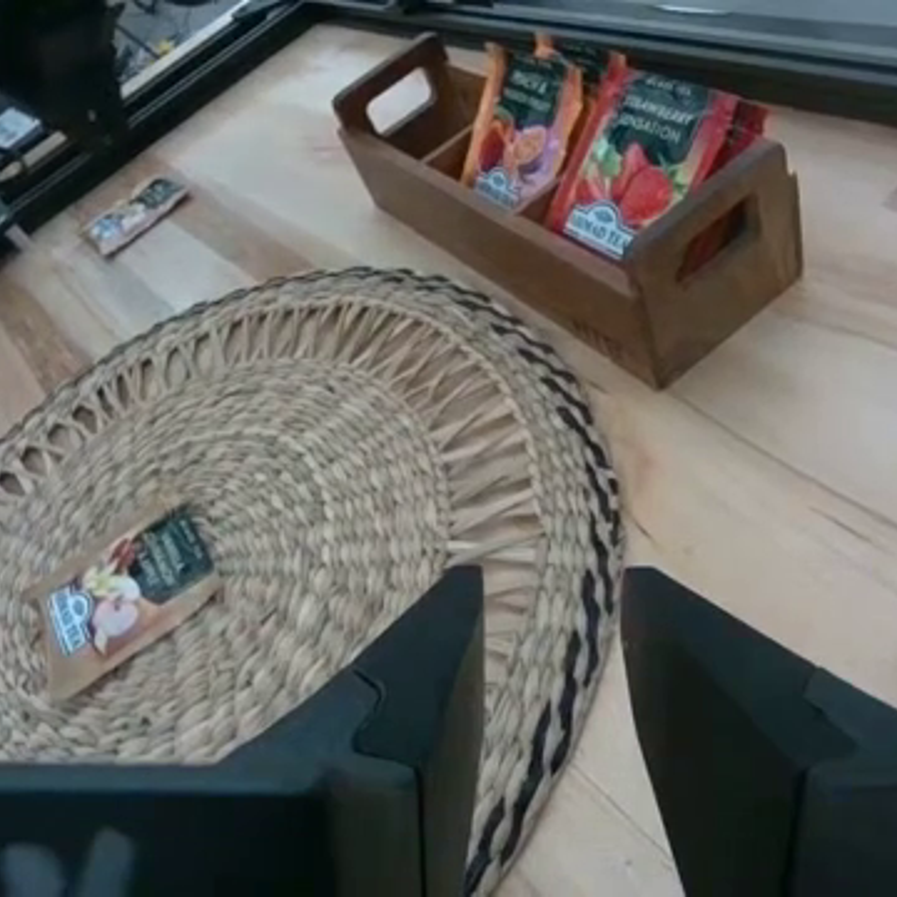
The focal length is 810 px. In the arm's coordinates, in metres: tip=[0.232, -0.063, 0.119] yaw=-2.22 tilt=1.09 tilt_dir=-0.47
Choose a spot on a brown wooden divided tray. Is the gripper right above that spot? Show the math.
Brown wooden divided tray: pixel (654, 312)
Where the gripper would land: (685, 837)
Offset right in the picture ≈ 0.018 m (measured parallel to the ground, though from here the point appears left of the landing spot)
Offset up in the picture ≈ 0.161 m
Picture right, in the arm's axes = (cos(yaw), sin(yaw)) = (cos(-2.22), sin(-2.22)) = (-0.605, -0.797)
Picture up, in the arm's axes = (-sin(yaw), cos(yaw)) = (0.797, -0.605)
Move = offset right × picture right + offset up × picture up = 0.018 × (-0.605, -0.797) + 0.161 × (0.797, -0.605) = (0.117, -0.112) m
Goal = tip + move = (0.232, -0.063) + (0.117, -0.112) = (0.349, -0.175) m
Distance to move = √(0.117² + (-0.112)²) = 0.162 m
Lined up (within 0.02 m)? 0.162 ≥ 0.02, so no
